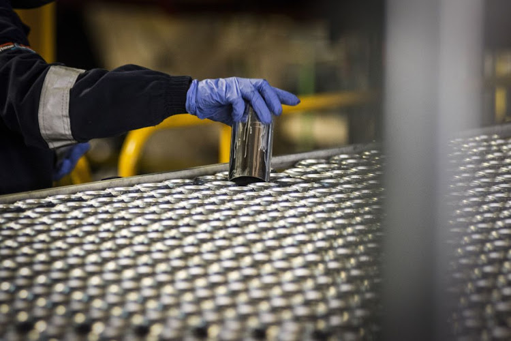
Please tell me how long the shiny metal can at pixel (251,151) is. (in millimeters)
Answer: It's about 120 millimeters long.
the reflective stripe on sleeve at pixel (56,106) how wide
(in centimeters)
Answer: 4.9 centimeters wide.
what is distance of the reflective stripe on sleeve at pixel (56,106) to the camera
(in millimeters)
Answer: Approximately 1353 millimeters.
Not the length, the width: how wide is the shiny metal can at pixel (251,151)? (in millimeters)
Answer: The shiny metal can at pixel (251,151): about 64 millimeters.
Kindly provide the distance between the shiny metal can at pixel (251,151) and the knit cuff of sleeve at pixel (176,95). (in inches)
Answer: About 6.3 inches.
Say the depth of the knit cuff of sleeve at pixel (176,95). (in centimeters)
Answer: About 136.5 centimeters from the camera.
